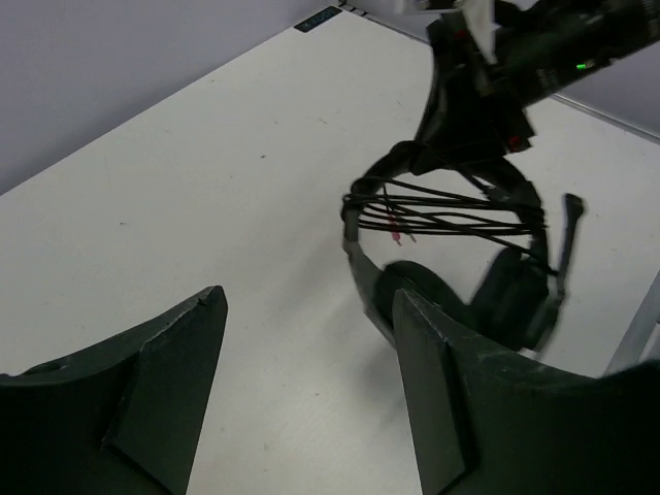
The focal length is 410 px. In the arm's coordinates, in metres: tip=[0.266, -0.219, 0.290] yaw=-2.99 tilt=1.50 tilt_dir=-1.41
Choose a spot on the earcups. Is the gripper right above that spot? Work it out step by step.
Earcups: pixel (505, 299)
Going straight down, the gripper lands at: (324, 441)
Error right in the image: about 0.128 m
Error up in the image: about 0.062 m
Image right, in the arm's axes = (cos(yaw), sin(yaw)) = (cos(-2.99), sin(-2.99)) = (-0.989, -0.151)
Image up, in the arm's axes = (-sin(yaw), cos(yaw)) = (0.151, -0.989)
Move = error right * image right + error up * image up = 0.128 * (-0.989, -0.151) + 0.062 * (0.151, -0.989) = (-0.117, -0.081) m
Goal = tip + move = (0.266, -0.219) + (-0.117, -0.081) = (0.149, -0.300) m
Length of the move = sqrt((-0.117)^2 + (-0.081)^2) = 0.142 m
Lined up (within 0.02 m)? 0.142 >= 0.02, so no
